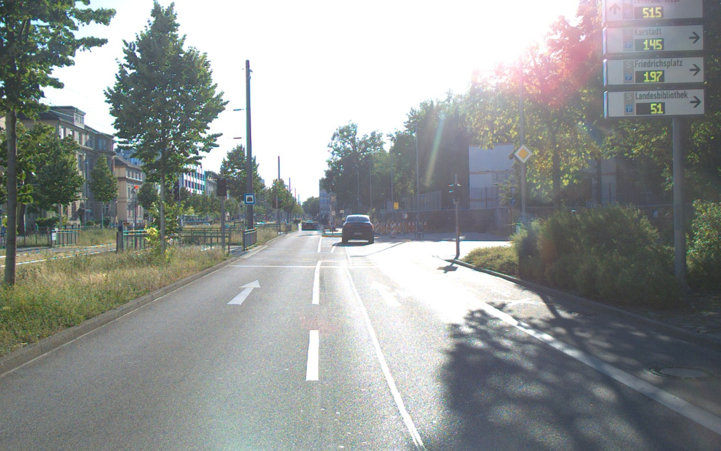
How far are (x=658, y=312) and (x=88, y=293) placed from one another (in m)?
9.22

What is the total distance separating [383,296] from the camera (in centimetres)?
1367

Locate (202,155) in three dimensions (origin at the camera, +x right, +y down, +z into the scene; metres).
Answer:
(-4.67, -1.96, 19.64)

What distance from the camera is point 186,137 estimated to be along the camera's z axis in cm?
2030

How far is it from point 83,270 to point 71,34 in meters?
6.09

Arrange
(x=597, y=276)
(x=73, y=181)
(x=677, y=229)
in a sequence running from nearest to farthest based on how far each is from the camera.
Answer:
(x=597, y=276) → (x=677, y=229) → (x=73, y=181)

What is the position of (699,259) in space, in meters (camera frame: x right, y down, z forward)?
(6.94, 0.66, 13.54)

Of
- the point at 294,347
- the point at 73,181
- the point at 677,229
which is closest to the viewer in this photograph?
the point at 294,347

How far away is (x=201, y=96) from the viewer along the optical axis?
19.4 meters

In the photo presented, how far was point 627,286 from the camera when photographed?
38.2 ft

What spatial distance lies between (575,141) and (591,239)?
15.2ft

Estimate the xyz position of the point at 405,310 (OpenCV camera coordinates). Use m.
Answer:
(0.79, 1.40, 11.50)

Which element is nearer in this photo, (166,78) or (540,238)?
(540,238)

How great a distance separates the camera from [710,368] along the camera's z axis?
707 centimetres

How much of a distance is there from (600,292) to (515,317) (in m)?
2.85

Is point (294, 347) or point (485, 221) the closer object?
point (294, 347)

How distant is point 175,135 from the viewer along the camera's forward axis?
19.0m

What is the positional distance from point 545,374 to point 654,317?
4.56m

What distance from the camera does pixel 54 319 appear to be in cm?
889

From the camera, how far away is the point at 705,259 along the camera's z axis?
13.4 meters

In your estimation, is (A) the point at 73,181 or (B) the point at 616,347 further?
(A) the point at 73,181

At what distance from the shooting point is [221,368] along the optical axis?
689 centimetres

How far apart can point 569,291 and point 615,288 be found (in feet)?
6.11
